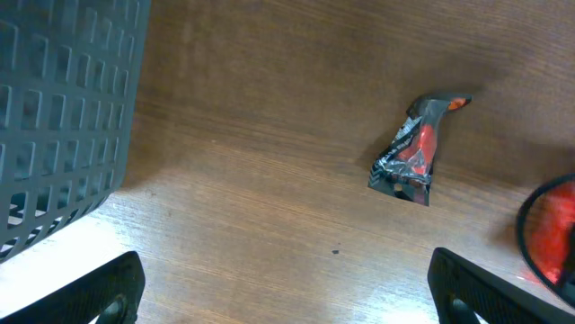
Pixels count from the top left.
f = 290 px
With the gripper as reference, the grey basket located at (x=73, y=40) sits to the left.
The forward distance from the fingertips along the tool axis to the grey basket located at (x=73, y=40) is 17.3 cm.
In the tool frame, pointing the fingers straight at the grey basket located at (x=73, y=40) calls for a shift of 16.8 cm to the left and 5.9 cm up.
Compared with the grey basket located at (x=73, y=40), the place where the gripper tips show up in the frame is lower.
